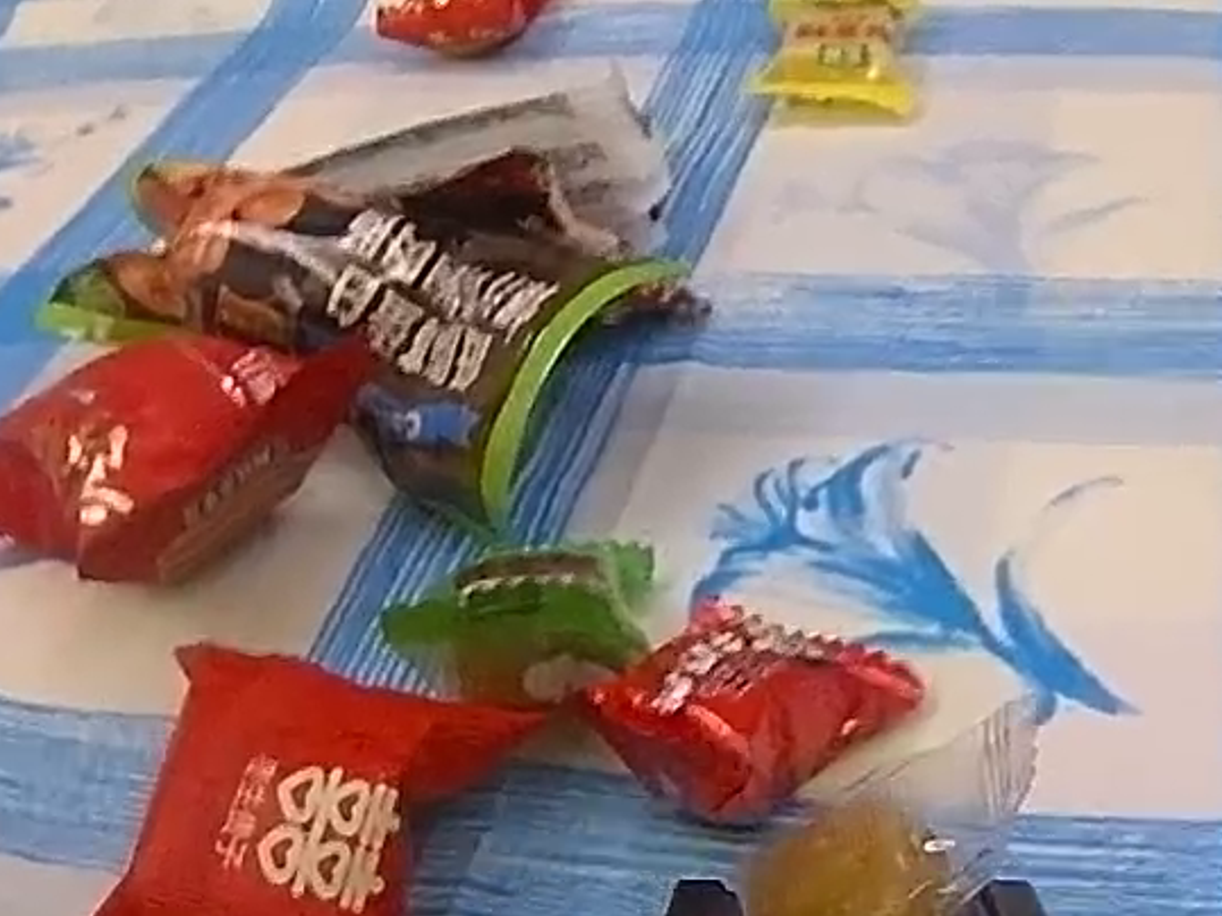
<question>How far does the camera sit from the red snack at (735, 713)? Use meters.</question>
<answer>That's 0.182 m.</answer>
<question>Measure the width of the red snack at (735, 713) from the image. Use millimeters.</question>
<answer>About 28 mm.</answer>
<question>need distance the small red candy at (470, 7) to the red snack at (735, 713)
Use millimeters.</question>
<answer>I get 225 mm.</answer>
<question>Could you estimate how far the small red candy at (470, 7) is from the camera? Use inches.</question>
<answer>That's 13.8 in.</answer>
